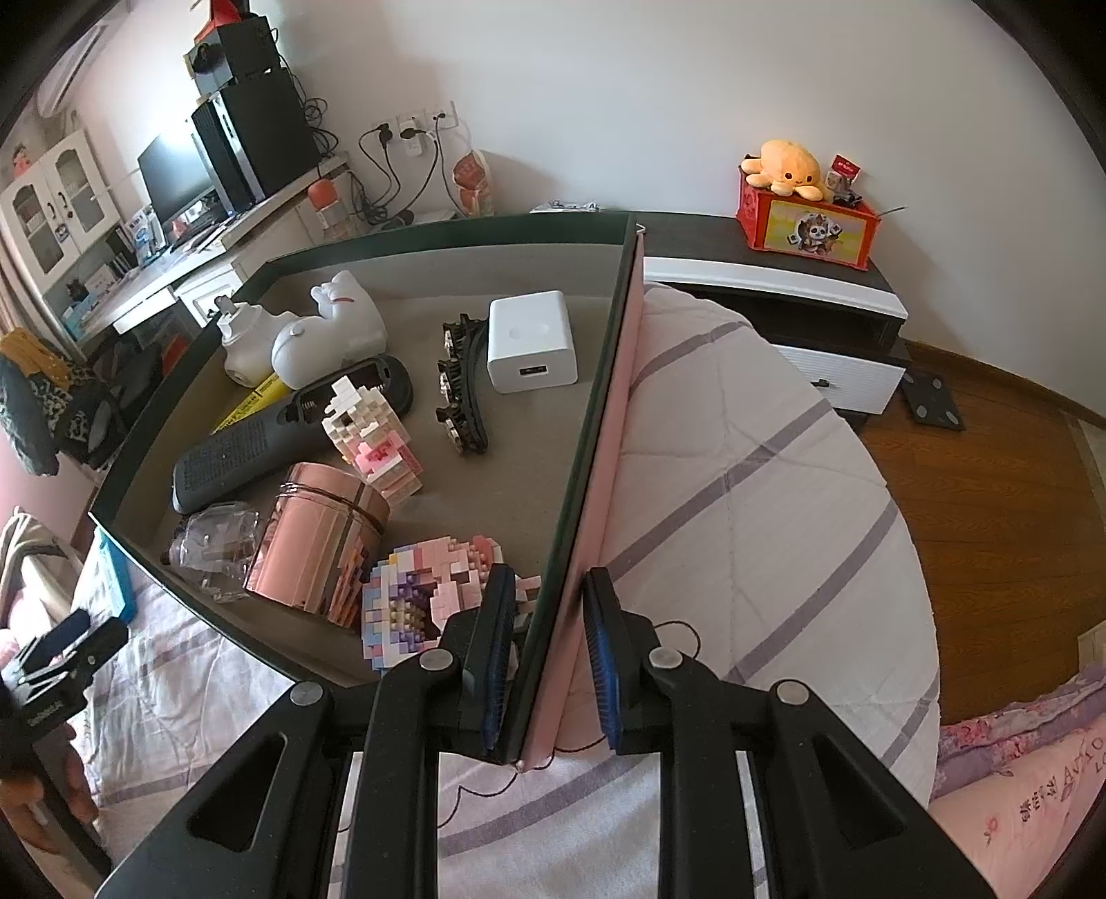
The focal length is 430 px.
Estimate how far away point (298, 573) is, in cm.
12.2
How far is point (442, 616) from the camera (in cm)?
12.0
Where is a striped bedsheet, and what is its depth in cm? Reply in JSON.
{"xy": [754, 523], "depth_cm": 14.5}
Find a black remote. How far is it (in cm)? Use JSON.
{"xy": [285, 432], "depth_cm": 18.1}
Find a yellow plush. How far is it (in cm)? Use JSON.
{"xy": [785, 167], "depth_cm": 62.4}
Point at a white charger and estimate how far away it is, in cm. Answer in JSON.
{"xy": [531, 350], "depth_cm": 18.2}
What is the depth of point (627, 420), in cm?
18.1
